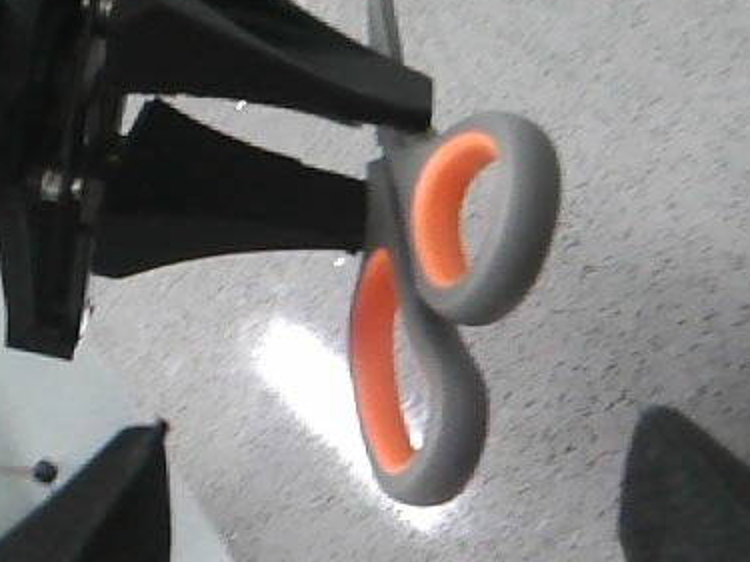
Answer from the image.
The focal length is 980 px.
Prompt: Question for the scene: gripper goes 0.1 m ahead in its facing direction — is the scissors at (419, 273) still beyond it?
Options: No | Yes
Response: No

